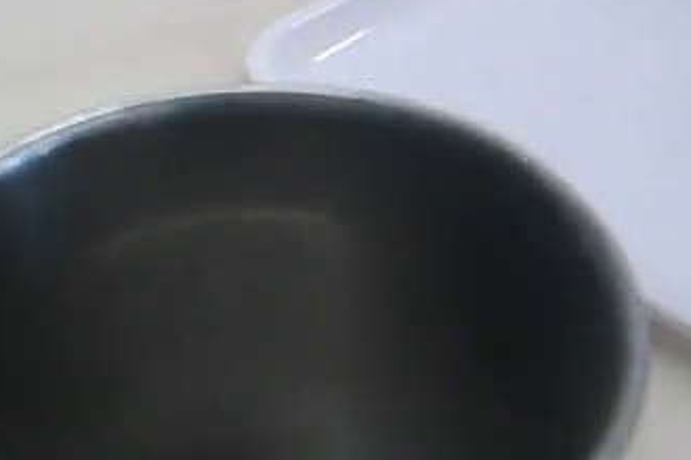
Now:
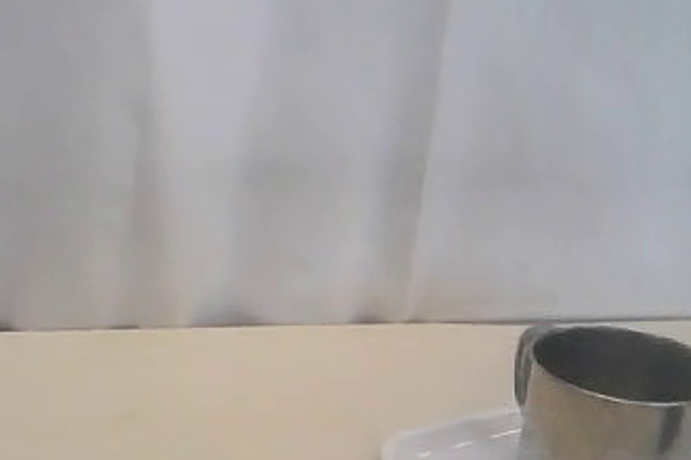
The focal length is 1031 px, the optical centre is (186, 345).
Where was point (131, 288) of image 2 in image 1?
out of view
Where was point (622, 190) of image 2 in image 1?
out of view
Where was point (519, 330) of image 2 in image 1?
out of view
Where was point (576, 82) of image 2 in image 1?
out of view
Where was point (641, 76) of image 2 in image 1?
out of view
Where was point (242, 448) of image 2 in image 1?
out of view
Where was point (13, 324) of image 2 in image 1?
out of view
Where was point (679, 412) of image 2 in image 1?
out of view
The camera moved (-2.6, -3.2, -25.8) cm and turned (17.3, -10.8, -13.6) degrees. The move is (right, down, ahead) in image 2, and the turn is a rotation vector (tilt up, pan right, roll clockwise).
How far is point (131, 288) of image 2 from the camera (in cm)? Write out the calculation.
In image 1: out of view, so can't triangulate
Depth ≈ 67.8 cm
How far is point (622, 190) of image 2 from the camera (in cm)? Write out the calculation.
In image 1: out of view, so can't triangulate
Depth ≈ 65.4 cm
